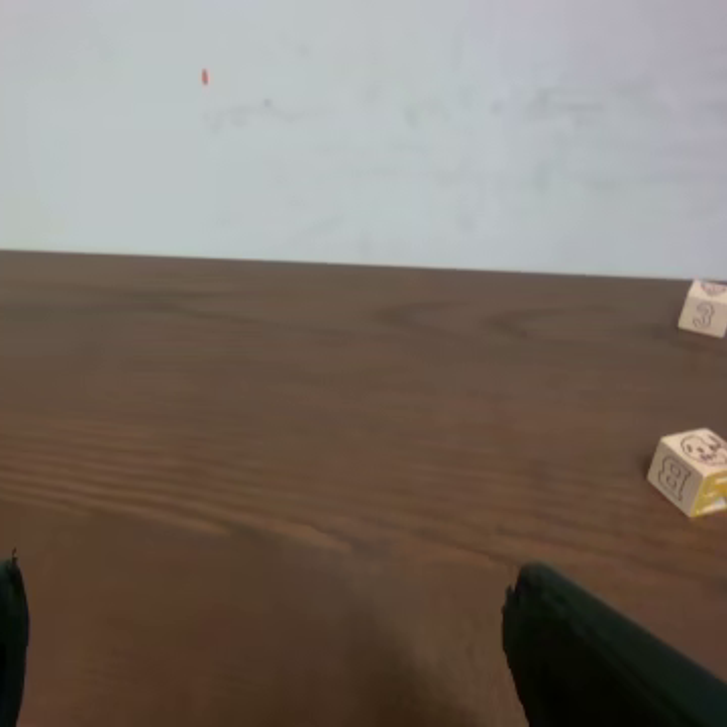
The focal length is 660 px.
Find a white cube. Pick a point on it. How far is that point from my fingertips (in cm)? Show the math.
Where the fingertips would meet: at (260, 597), depth ≈ 9.5 cm
White cube: at (713, 299), depth ≈ 46.6 cm
Ahead = object depth - fingertip depth = 46.6 - 9.5 = 37.1 cm
Right of the fingertips ≈ 32.1 cm
Down from the fingertips ≈ -8.0 cm
Distance = sqrt(ahead^2 + right^2 + down^2) = sqrt(37.1^2 + 32.1^2 + (-8.0)^2) = 49.7 cm
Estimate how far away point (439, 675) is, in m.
0.262
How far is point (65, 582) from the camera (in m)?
0.311
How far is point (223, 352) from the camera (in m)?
0.490
